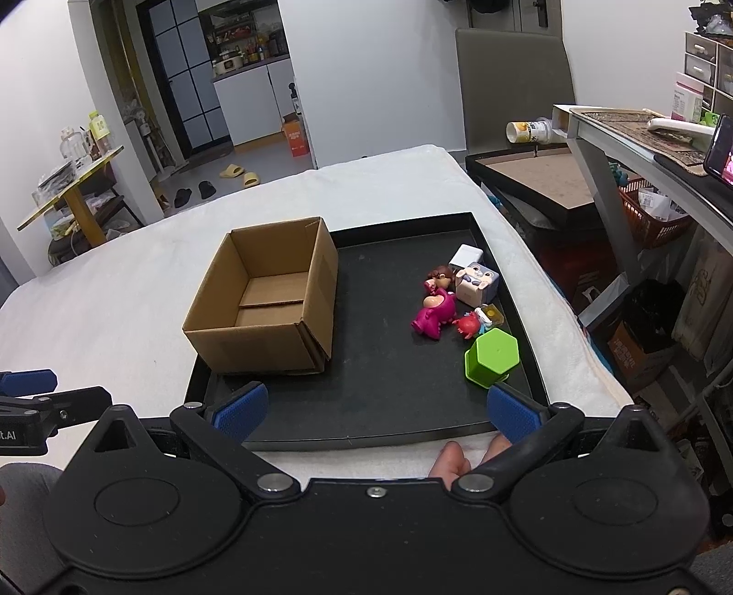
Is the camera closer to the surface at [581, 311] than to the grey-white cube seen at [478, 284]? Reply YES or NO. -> NO
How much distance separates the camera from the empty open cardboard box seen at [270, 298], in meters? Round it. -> 0.45 meters
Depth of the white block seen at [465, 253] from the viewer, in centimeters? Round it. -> 45 centimeters
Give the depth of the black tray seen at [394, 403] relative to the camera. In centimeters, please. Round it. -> 33 centimeters
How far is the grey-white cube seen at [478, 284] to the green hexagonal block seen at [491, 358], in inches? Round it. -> 4 inches
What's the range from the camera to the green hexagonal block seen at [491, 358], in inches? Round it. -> 12 inches
